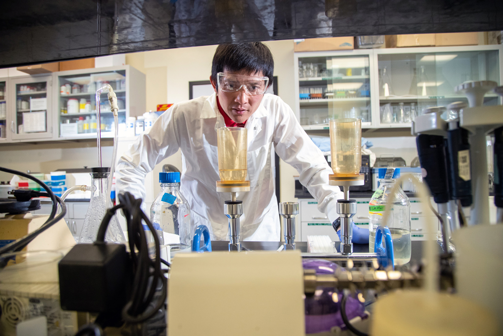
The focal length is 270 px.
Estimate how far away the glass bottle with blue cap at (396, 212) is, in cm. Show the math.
Edges: (393, 168), (394, 264)
Actual size ≈ 29.7 cm
Size in pixels = √((394 - 393)² + (264 - 168)²) = 96 px
Distance = focal length · actual size / size in pixels = 270 · 29.7 / 96 = 83.5 cm
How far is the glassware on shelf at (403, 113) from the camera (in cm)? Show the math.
Edges: (401, 102), (403, 122)
Actual size ≈ 22.1 cm
Size in pixels = √((403 - 401)² + (122 - 102)²) = 20 px
Distance = focal length · actual size / size in pixels = 270 · 22.1 / 20 = 298.4 cm
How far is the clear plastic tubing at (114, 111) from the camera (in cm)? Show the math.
Edges: (107, 83), (109, 207)
Actual size ≈ 33.1 cm
Size in pixels = √((109 - 107)² + (207 - 83)²) = 124 px
Distance = focal length · actual size / size in pixels = 270 · 33.1 / 124 = 72.1 cm
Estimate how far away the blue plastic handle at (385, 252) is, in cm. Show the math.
Edges: (382, 226), (384, 267)
Actual size ≈ 8.6 cm
Size in pixels = √((384 - 382)² + (267 - 226)²) = 41 px
Distance = focal length · actual size / size in pixels = 270 · 8.6 / 41 = 56.6 cm
